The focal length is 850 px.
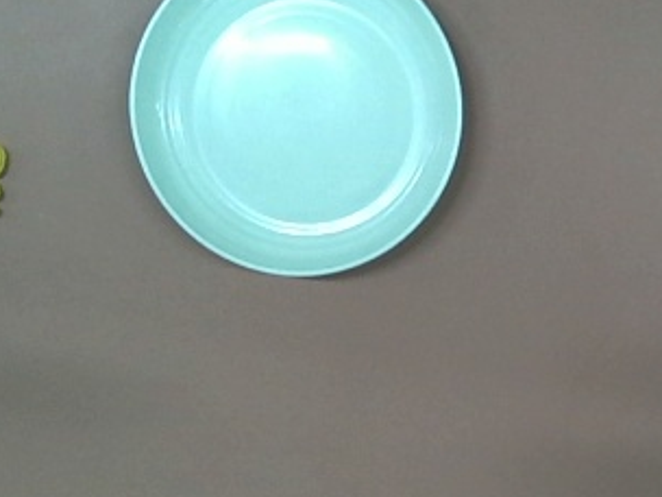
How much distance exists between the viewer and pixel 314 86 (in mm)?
534

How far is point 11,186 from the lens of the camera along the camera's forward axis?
58.1 centimetres

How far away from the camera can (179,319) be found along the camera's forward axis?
1.882 feet

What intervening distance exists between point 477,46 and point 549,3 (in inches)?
2.03

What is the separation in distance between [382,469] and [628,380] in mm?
174

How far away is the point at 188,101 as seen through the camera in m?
0.546

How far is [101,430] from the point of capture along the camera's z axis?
593 mm

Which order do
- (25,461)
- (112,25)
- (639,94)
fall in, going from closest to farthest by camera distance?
(639,94) → (112,25) → (25,461)

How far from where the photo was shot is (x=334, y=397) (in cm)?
56.3

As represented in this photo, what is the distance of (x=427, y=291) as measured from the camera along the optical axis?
543 millimetres

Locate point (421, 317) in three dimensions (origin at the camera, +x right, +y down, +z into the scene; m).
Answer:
(0.059, 0.044, 0.546)

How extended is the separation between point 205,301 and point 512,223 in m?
0.205

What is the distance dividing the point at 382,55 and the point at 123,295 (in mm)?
229

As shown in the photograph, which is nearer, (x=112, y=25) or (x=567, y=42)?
(x=567, y=42)

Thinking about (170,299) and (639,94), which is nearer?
(639,94)

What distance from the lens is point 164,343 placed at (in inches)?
22.74

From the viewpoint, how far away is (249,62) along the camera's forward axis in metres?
0.538

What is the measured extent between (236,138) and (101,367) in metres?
0.178

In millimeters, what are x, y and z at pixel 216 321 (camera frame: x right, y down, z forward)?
(-73, 48, 570)

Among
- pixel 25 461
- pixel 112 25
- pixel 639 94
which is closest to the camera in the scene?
pixel 639 94

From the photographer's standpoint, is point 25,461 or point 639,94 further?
point 25,461

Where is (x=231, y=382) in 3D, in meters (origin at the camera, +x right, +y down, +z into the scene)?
(-0.064, 0.089, 0.573)

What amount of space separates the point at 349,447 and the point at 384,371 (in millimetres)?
58
